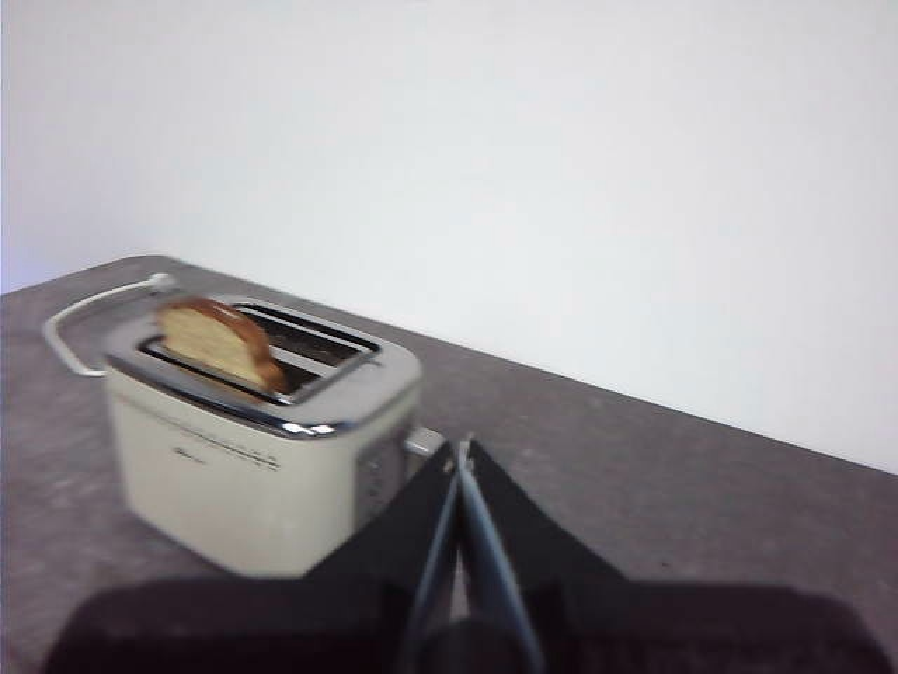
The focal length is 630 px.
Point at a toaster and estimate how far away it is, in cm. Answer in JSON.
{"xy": [260, 478], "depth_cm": 44.8}
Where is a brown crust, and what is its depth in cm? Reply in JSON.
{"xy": [219, 312], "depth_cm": 46.1}
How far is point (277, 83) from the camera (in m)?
0.914
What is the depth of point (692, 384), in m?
0.799
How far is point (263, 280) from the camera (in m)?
1.082
